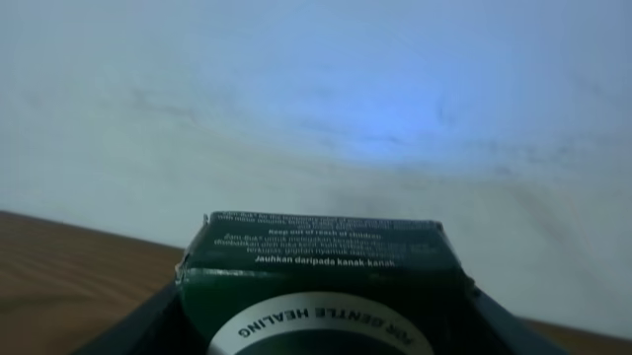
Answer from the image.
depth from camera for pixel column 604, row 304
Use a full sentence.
The distance between the lens and pixel column 604, row 304 is 0.22 meters.
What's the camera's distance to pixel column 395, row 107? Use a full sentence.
The z-distance from the camera to pixel column 395, row 107 is 0.19 meters.
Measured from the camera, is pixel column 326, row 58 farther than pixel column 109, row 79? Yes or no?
no
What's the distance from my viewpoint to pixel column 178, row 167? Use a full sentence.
The depth at pixel column 178, row 167 is 0.26 meters.
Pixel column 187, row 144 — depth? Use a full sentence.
Along the camera's viewing axis, pixel column 187, row 144 is 0.24 meters out.
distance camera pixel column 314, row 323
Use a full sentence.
From the viewpoint of this photo, pixel column 314, row 323 is 0.07 meters away.
